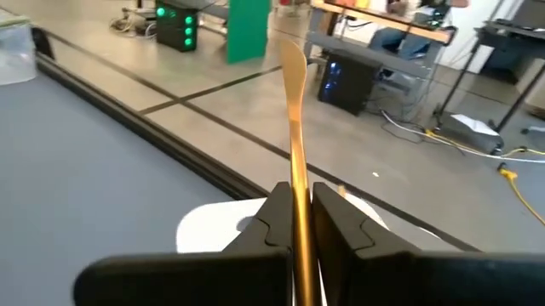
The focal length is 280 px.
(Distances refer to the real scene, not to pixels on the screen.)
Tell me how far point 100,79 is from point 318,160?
2.030 metres

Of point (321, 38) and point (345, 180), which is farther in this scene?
point (321, 38)

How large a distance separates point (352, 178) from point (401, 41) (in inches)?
75.01

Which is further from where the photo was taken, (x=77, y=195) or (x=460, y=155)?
(x=460, y=155)

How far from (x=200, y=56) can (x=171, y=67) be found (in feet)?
1.808

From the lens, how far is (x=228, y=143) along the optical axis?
1.985 m

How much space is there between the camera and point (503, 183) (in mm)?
2255

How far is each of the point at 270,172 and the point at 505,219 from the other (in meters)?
1.630

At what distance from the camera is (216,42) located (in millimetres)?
3917

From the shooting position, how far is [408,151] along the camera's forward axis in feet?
7.901

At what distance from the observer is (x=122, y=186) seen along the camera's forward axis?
11.43 inches

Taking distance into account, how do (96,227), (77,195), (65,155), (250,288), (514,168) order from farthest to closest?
(514,168) > (65,155) > (77,195) > (96,227) > (250,288)

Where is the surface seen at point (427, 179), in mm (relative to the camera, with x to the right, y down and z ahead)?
(1190, 213, 2091)

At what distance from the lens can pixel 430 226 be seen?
5.492ft

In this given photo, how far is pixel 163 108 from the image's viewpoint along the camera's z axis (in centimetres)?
222.9

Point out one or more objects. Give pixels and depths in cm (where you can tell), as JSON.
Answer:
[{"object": "white tub", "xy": [214, 229], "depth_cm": 18.3}, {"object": "tan utensil", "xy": [294, 127]}]

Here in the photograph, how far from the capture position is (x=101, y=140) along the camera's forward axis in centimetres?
34.4

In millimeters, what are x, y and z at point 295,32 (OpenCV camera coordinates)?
(431, -2204, 5084)
